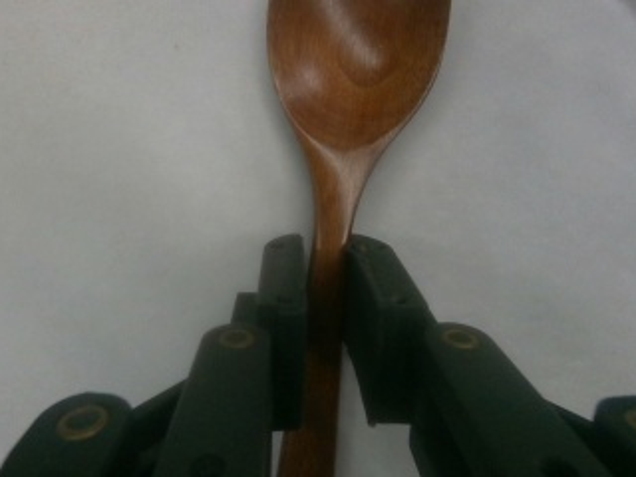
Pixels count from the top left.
Operator: Given 6.7 cm, is the spot at pixel column 382, row 446 nearer the camera than that? (Y/N)
Robot: N
Operator: Quick one: depth of the spot at pixel column 36, row 38, in centimeters? Answer in a sentence.
Robot: The distance between the lens and the spot at pixel column 36, row 38 is 10.8 cm.
Operator: As seen in the photo, which lies farther from the camera: the spot at pixel column 2, row 384 or the spot at pixel column 378, row 406? Answer in a sentence.
Robot: Comparing the spot at pixel column 2, row 384 with the spot at pixel column 378, row 406, the object at greater depth is the spot at pixel column 2, row 384.
Operator: how far away is the spot at pixel column 559, row 243 from the spot at pixel column 378, row 406
Use centimeters. Answer in a sentence.
Robot: The estimated distance from the spot at pixel column 559, row 243 to the spot at pixel column 378, row 406 is 7.3 cm.
Operator: Can you tell how far the spot at pixel column 559, row 243 is from the camera, in centimeters? Answer in a sentence.
Robot: The distance between the lens and the spot at pixel column 559, row 243 is 11.7 cm.
Operator: Estimate how far the spot at pixel column 382, row 446 lies from the spot at pixel column 545, row 26 in the physical scene. Use centimeters. Answer in a sentence.
Robot: distance from the spot at pixel column 545, row 26 to the spot at pixel column 382, row 446 is roughly 11.7 cm
Operator: Report the depth value at the spot at pixel column 372, row 450. Use centimeters. Answer in a sentence.
Robot: The camera is separated from the spot at pixel column 372, row 450 by 11.5 cm.
Operator: How distant is the spot at pixel column 36, row 38 from the spot at pixel column 2, row 384, in centimeters? Answer in a sentence.
Robot: The 3D distance between the spot at pixel column 2, row 384 and the spot at pixel column 36, row 38 comes to 9.3 cm.
